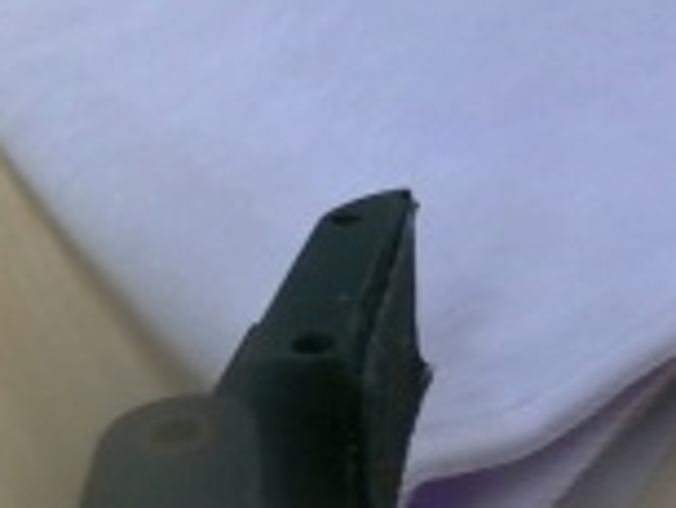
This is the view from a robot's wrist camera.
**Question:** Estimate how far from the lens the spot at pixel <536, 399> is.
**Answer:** 16.2cm

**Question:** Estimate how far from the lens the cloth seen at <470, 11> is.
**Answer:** 26.6cm

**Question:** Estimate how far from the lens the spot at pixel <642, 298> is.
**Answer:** 17.9cm

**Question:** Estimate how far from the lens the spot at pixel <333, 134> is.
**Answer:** 25.3cm

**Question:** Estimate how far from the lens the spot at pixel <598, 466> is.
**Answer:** 17.6cm

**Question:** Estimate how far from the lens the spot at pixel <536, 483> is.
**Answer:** 16.3cm

